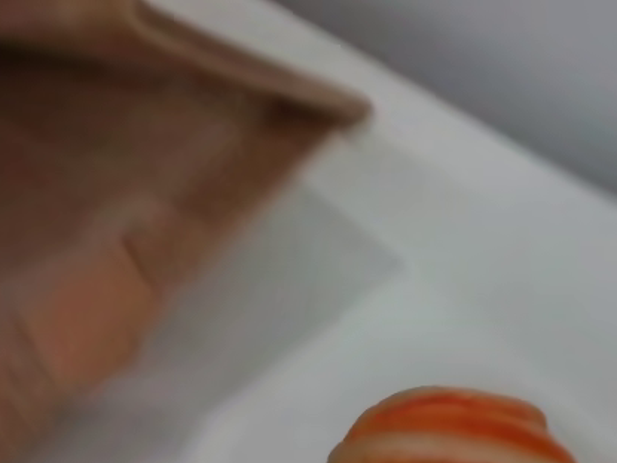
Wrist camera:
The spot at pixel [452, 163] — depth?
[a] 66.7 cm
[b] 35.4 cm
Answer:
[b]
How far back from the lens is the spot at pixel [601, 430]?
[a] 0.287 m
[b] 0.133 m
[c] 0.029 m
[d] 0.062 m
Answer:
[a]
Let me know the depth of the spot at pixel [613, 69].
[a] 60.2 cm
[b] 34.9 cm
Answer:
[b]
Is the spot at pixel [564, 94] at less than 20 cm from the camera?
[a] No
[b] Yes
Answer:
[a]
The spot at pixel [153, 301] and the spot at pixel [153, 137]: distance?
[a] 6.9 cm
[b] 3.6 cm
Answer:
[a]
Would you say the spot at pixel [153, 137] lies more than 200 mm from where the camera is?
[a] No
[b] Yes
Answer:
[b]
